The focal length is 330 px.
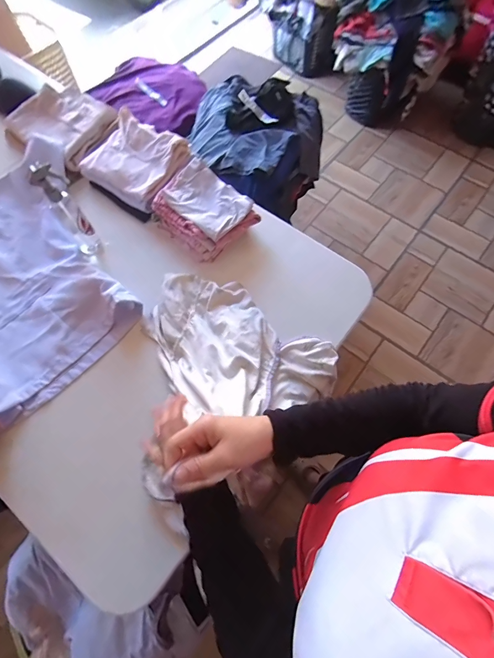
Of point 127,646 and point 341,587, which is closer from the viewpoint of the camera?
point 341,587

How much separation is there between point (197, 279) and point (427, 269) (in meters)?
1.32

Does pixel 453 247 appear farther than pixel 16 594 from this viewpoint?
Yes

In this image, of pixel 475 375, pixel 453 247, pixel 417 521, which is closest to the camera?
pixel 417 521

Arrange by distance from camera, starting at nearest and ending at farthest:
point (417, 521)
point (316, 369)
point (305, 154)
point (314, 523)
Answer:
point (417, 521), point (314, 523), point (316, 369), point (305, 154)

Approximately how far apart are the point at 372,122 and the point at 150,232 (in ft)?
5.65

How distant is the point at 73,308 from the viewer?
2.128ft

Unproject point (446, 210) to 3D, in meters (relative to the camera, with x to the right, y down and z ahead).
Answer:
(1.030, -0.615, 1.687)

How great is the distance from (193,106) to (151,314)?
103.6 centimetres

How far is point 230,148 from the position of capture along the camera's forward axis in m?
0.97

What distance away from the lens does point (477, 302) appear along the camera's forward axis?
1.45 m

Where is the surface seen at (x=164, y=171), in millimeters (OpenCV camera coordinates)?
(-183, -352, 728)

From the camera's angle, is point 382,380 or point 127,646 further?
point 382,380

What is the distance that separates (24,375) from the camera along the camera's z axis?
609mm

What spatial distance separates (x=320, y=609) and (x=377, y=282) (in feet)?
5.09

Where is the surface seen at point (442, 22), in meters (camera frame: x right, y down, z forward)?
(0.850, -1.333, 1.420)

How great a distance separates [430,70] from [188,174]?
5.264 feet

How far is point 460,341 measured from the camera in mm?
1403

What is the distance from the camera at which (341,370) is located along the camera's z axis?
1.39m

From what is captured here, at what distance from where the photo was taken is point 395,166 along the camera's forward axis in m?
1.80

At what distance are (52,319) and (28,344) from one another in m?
0.07

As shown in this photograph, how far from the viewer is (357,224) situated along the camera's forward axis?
1.61 metres

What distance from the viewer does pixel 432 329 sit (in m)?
1.43
